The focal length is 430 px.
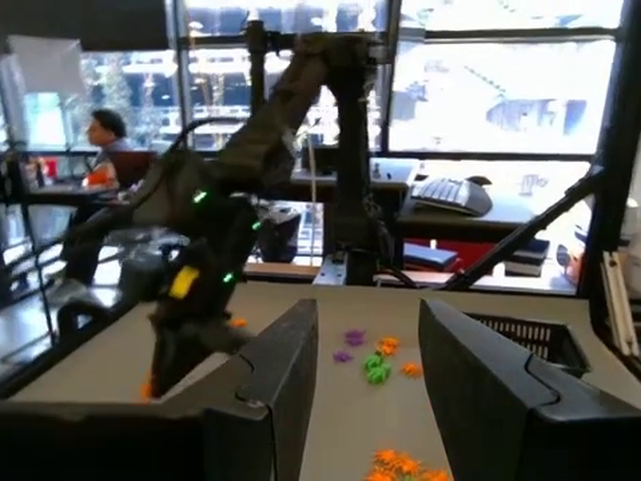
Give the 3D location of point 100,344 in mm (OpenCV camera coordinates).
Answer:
(-298, 141, 578)

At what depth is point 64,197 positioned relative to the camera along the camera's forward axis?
2.063 meters

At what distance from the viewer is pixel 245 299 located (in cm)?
71.5

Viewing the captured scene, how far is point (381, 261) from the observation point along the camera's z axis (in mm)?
722

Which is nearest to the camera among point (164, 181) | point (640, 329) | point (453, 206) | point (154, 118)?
point (164, 181)

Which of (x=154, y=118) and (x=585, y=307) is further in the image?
(x=154, y=118)

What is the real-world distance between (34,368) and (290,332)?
553 millimetres

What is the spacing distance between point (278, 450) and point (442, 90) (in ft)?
10.882

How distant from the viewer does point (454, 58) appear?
300.8 cm

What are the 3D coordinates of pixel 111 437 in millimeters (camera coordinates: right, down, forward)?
(-18, 16, 35)

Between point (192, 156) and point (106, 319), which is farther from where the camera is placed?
point (106, 319)

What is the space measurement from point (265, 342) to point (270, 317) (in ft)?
1.946

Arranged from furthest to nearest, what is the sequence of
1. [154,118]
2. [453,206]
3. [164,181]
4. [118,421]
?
[154,118], [453,206], [164,181], [118,421]

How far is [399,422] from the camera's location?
0.438 meters

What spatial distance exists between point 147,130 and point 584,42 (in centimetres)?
317.2

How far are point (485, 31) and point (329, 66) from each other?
2890 millimetres

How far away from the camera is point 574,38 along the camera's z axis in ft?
9.505

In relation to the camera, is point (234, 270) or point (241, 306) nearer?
point (234, 270)

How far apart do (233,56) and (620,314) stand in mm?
3147

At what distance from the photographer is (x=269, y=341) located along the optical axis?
0.261 feet

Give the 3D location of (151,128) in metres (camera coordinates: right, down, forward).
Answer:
(-1.307, -0.860, 3.320)

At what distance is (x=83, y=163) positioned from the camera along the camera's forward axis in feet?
8.481

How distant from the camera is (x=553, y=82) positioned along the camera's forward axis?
9.822 feet
